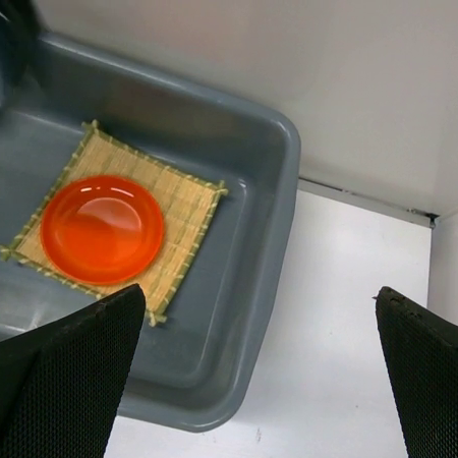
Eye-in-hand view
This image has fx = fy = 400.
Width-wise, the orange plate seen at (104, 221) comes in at 15 centimetres.
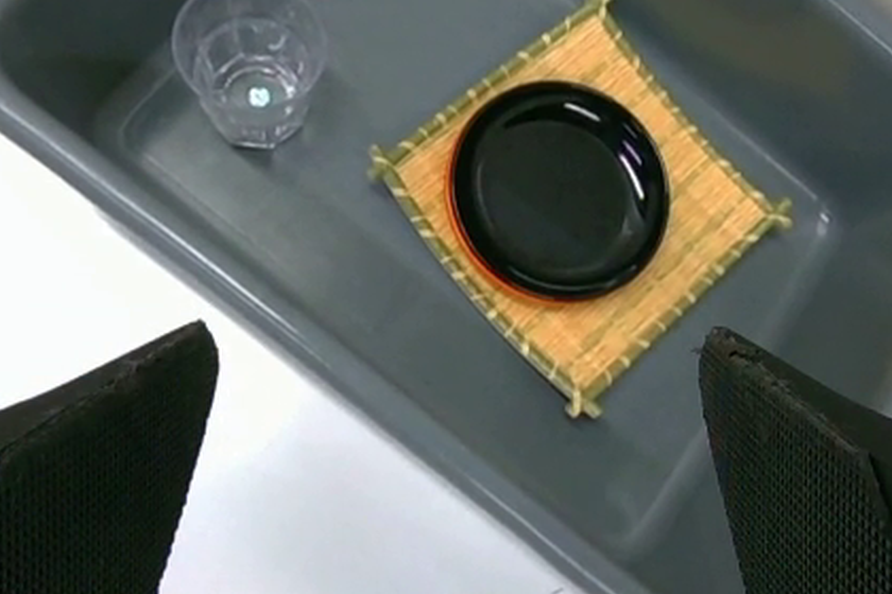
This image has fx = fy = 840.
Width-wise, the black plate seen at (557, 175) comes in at 15 centimetres.
